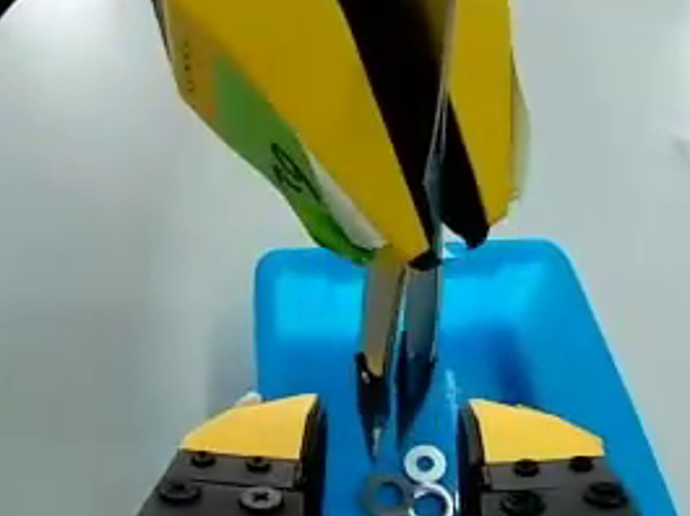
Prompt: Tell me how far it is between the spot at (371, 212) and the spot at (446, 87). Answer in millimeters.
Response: 20 millimeters

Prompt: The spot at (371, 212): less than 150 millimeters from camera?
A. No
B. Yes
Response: B.

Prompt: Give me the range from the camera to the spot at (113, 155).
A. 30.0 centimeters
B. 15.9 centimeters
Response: A.

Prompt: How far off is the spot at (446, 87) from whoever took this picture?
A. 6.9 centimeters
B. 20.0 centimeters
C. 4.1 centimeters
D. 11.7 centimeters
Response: A.

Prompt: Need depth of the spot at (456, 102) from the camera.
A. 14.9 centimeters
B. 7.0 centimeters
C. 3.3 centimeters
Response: B.

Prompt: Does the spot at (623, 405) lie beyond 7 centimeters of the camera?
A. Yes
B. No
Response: A.

